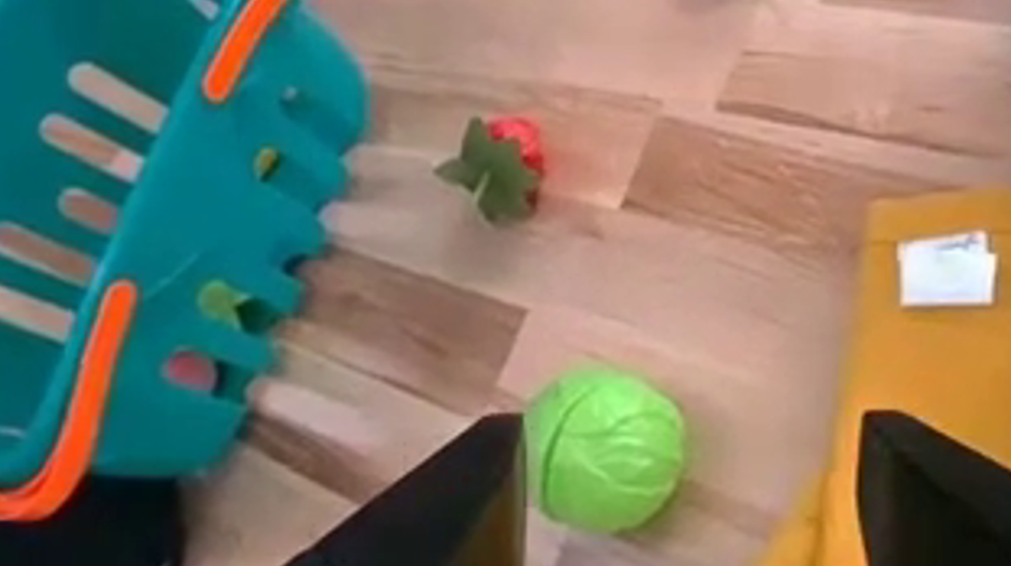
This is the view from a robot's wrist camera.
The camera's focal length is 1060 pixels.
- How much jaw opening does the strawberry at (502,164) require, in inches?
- That'd be about 1.3 inches.
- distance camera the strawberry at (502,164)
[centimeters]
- Somewhere near 37.3 centimeters.
